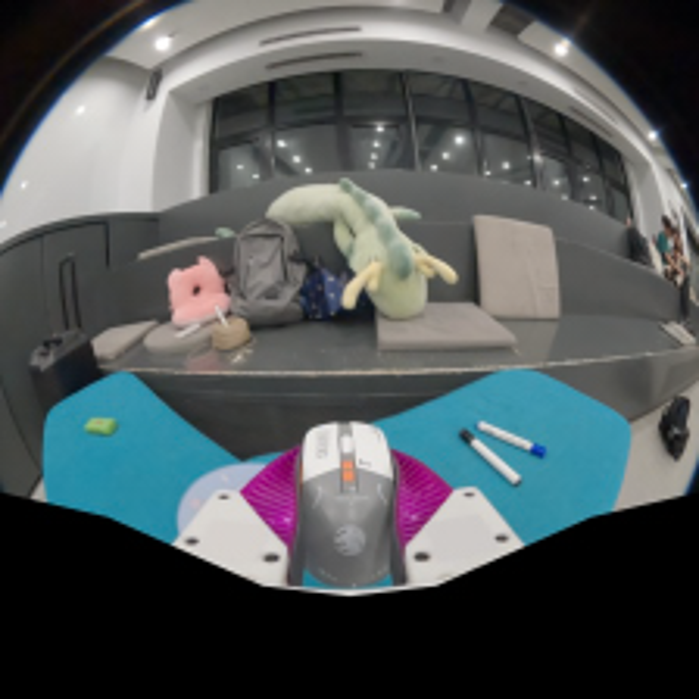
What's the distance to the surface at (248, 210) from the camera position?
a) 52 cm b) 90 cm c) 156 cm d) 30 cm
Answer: c) 156 cm
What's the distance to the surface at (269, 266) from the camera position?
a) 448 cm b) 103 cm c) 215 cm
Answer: b) 103 cm
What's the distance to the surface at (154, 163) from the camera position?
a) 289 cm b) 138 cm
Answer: b) 138 cm
